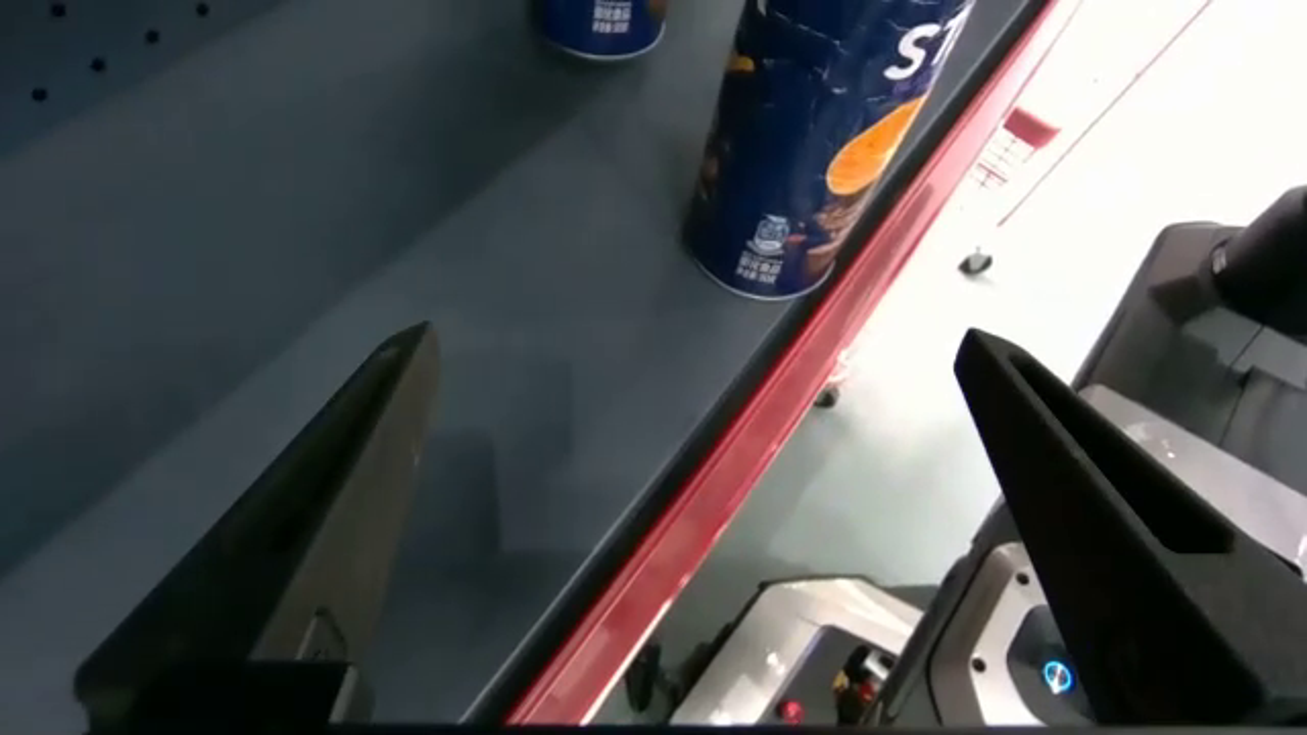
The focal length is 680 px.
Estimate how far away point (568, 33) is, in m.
0.314
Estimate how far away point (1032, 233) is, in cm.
159.2
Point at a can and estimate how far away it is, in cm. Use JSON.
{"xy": [832, 68], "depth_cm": 19.6}
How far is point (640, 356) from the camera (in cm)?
26.1
